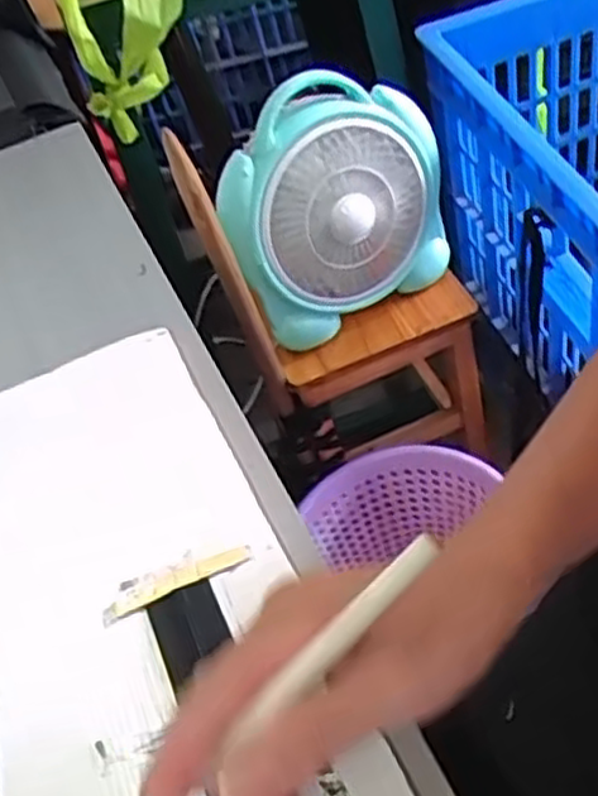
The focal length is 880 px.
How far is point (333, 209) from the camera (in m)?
0.85
